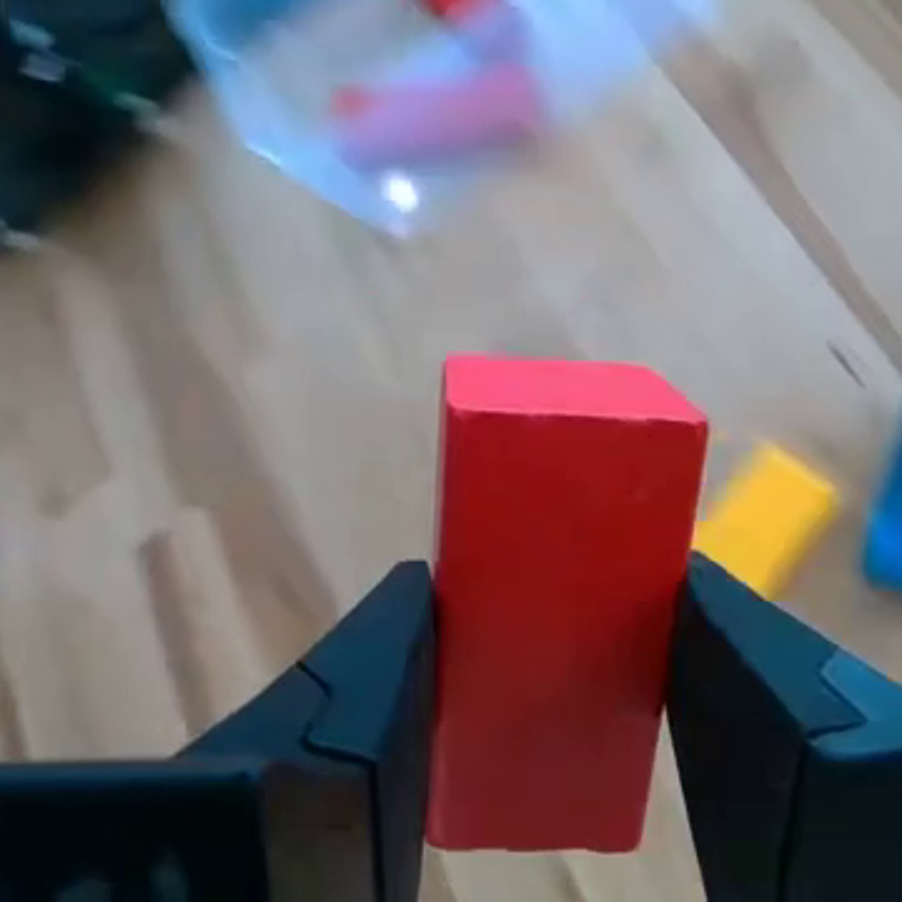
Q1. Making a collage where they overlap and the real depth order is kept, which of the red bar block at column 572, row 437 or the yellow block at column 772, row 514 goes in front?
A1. the red bar block

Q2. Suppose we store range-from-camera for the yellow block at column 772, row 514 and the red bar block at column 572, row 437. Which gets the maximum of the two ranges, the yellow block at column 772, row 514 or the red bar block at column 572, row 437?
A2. the yellow block

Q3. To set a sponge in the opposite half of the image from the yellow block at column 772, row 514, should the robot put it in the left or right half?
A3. left

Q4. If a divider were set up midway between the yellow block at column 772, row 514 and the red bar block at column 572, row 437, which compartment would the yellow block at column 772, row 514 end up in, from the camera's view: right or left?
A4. right

